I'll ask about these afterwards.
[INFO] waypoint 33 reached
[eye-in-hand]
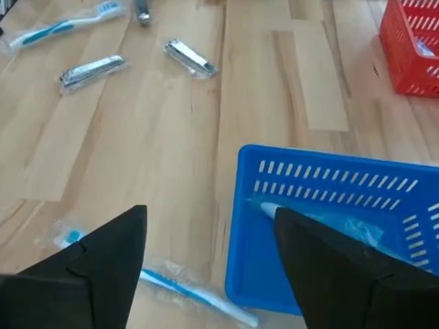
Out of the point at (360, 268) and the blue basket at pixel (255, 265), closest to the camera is the point at (360, 268).
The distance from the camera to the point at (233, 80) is 355 millimetres.
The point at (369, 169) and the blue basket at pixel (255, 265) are 111 millimetres apart.
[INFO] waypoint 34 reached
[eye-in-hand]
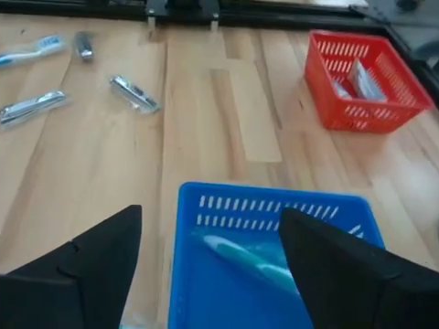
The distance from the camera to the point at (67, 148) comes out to 306 millimetres.
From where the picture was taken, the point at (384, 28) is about 567 millimetres away.
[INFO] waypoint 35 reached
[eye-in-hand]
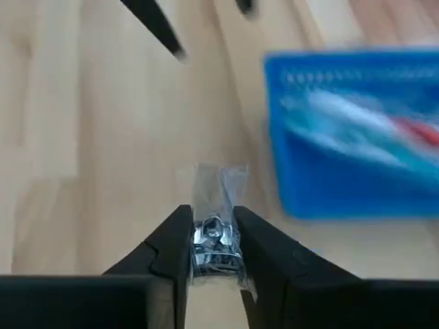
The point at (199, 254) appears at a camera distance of 88 millimetres.
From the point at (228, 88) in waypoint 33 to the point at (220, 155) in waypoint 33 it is 95 millimetres.
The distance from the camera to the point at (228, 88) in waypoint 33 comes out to 346 millimetres.
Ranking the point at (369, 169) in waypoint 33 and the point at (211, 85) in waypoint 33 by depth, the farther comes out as the point at (211, 85) in waypoint 33.
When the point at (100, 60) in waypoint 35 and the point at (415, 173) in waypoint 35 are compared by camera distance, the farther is the point at (100, 60) in waypoint 35.
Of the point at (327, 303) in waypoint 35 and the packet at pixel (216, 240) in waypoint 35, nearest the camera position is the point at (327, 303) in waypoint 35.
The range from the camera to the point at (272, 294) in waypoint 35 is 67 millimetres.
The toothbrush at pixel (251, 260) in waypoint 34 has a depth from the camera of 238 millimetres.
